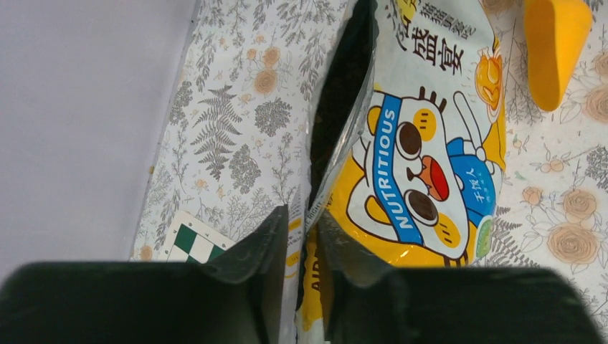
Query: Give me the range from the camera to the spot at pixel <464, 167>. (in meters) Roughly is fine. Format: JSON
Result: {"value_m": 0.23}
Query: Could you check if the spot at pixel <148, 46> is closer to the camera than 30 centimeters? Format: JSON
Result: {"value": false}
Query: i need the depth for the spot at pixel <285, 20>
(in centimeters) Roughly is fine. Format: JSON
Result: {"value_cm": 48}
